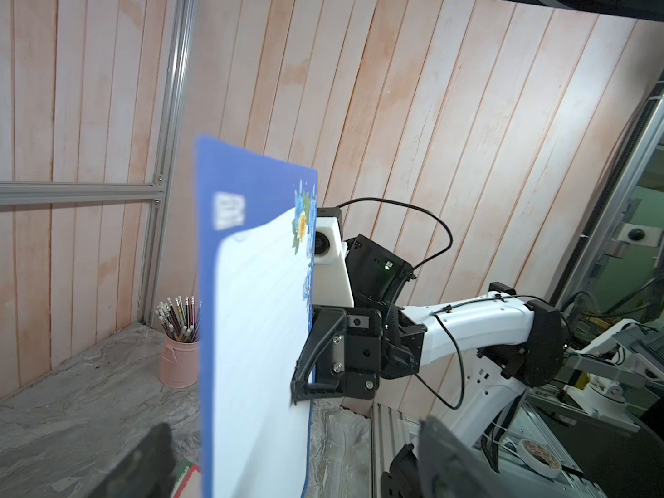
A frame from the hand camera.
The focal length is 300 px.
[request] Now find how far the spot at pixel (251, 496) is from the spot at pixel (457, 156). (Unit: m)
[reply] Looks like 0.738 meters.
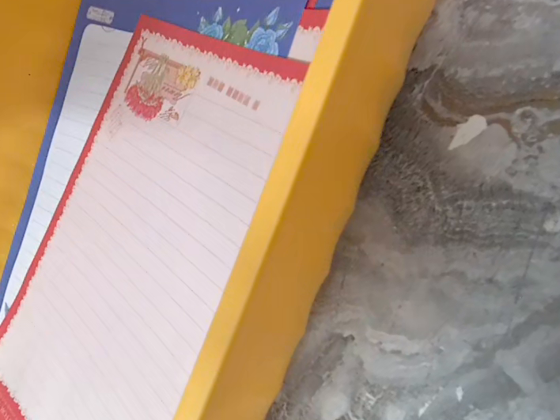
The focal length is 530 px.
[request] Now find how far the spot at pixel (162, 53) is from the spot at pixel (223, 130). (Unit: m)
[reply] Looks like 0.070 meters.
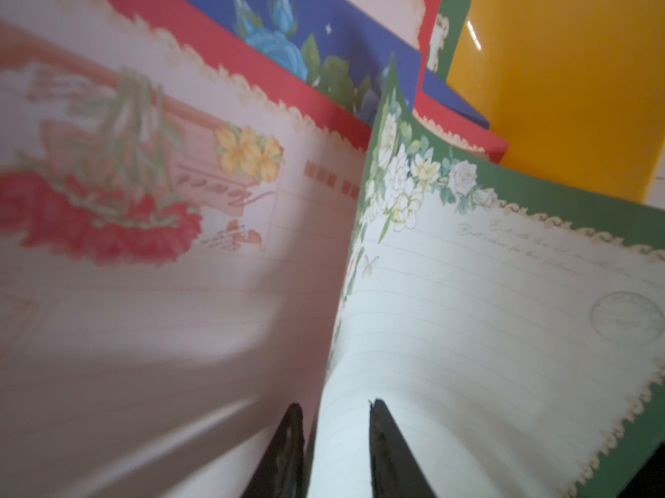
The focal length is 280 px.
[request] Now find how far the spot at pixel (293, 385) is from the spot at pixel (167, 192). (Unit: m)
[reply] Looks like 0.074 meters.
